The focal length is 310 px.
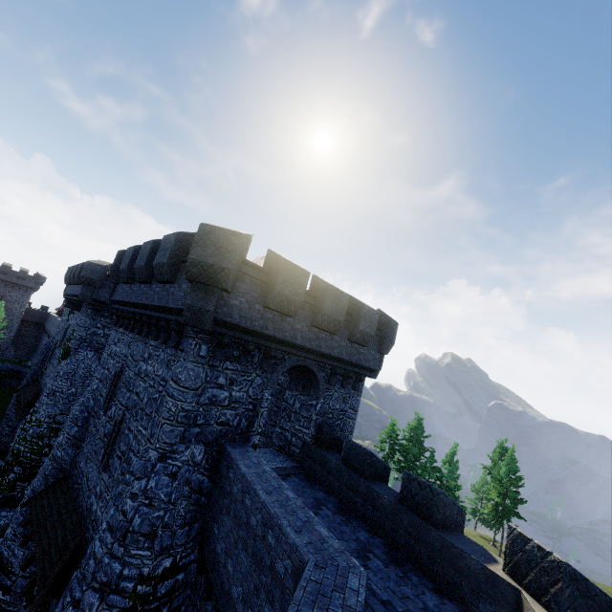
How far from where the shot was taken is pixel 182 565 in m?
8.91

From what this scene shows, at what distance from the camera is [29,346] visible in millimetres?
62031

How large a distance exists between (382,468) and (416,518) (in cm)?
256

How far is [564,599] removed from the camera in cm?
545

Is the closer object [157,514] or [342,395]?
[157,514]

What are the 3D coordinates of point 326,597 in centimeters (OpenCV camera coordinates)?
(30, 432, 454)

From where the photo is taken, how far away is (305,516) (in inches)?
267

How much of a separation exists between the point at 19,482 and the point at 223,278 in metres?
24.1

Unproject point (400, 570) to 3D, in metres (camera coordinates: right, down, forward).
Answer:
(2.33, 6.53, 7.55)

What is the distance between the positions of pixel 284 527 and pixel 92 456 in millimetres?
10498

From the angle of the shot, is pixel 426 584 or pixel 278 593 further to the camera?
pixel 426 584

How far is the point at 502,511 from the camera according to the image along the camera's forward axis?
121 ft

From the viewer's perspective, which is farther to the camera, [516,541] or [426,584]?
[426,584]

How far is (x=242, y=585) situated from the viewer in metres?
6.78

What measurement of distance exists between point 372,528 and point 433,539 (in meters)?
2.14

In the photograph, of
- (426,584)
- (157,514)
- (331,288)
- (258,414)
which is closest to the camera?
(426,584)

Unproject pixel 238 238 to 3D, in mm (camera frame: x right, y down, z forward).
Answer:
(-2052, -2052, 9312)

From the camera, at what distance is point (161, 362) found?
10703mm

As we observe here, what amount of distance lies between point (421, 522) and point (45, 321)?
7769cm

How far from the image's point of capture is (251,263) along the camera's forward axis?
10336 millimetres

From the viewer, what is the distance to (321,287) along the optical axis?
12.7 m

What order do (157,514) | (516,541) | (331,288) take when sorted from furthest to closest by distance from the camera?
1. (331,288)
2. (157,514)
3. (516,541)

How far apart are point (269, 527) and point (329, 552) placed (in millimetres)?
1557
